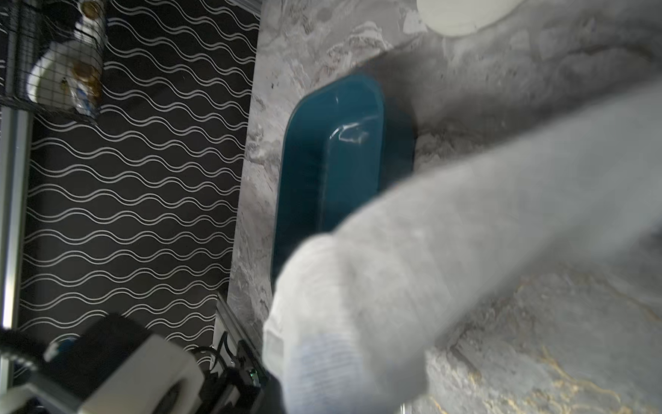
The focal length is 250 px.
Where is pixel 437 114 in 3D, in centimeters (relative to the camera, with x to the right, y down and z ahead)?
(9.7, -7.8, 23.2)

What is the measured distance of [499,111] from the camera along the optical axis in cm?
19.2

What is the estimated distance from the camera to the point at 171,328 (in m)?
0.638

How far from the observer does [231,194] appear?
2.253 ft

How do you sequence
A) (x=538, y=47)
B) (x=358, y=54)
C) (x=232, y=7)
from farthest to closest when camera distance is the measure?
(x=232, y=7) → (x=358, y=54) → (x=538, y=47)

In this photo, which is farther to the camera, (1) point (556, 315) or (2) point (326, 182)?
(2) point (326, 182)

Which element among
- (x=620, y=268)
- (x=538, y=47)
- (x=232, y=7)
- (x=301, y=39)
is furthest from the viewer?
(x=232, y=7)

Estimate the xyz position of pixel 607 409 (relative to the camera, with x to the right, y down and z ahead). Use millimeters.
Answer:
(152, 103, 142)

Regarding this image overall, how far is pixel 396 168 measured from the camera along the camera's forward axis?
0.219 m

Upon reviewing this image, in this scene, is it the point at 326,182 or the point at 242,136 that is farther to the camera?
the point at 242,136

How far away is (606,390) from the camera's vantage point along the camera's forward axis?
5.62 inches

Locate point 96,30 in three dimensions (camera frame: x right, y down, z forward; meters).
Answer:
(-0.374, -0.262, 0.394)

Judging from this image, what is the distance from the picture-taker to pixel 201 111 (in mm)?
619

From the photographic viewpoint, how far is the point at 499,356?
0.182m

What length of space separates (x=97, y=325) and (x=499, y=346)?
0.773ft

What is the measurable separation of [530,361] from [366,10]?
0.365m

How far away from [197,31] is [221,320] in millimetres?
669

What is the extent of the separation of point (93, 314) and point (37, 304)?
0.292 feet

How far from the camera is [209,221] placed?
66.1 cm

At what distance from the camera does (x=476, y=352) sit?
7.62 inches

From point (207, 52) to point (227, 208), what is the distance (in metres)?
0.365

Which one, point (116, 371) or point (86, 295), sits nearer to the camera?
point (116, 371)

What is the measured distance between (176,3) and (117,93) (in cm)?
23.3
